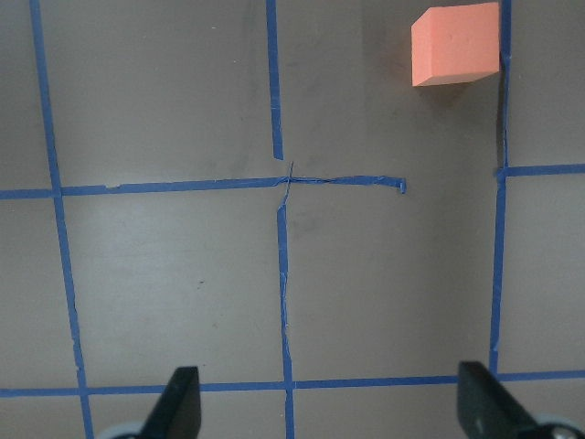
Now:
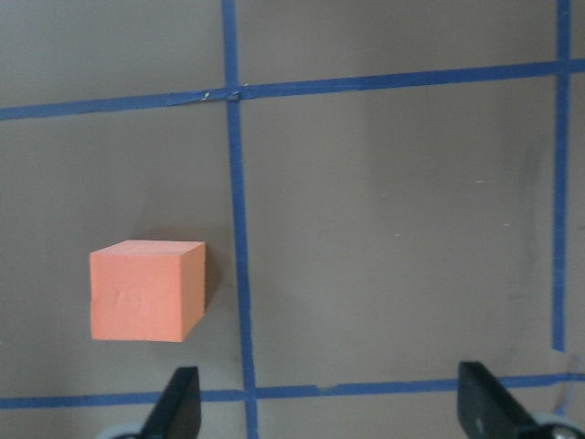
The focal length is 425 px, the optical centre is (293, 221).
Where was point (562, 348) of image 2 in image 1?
[281, 157]
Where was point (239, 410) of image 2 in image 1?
[49, 204]
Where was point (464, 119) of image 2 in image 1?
out of view
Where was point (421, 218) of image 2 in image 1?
[174, 55]
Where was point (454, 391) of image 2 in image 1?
[205, 190]
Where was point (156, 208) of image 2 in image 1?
out of view
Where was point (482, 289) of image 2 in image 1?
[221, 111]
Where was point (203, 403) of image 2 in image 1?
[23, 199]
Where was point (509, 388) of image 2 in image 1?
[246, 187]
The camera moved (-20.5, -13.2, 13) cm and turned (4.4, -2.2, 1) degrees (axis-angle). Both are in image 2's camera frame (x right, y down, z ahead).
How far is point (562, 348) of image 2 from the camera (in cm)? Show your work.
Match in image 1: (281, 157)
Lens distortion: small
Without the rotation = (281, 157) rotated by (-4.4, 2.2, -1) degrees = (297, 190)
Disparity in x = 297 - 562 = -265 px
Pixels from centre = 297 - 293 = 4 px
Depth = (focal length · move right - pixels from centre · move ahead) / disparity = (425 · (-20.5) - 4 · 13) / (-265) = (-8712.5 - 52) / (-265) = -8764.5 / (-265) = 33.1 cm
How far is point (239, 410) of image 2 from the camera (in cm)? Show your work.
Match in image 1: (49, 204)
Lens distortion: small
Without the rotation = (49, 204) rotated by (-4.4, 2.2, -1) degrees = (70, 241)
Disparity in x = 70 - 239 = -169 px
Pixels from centre = 70 - 293 = -223 px
Depth = (focal length · move right - pixels from centre · move ahead) / disparity = (425 · (-20.5) - (-223) · 13) / (-169) = (-8712.5 - (-2899)) / (-169) = -5813.5 / (-169) = 34.4 cm
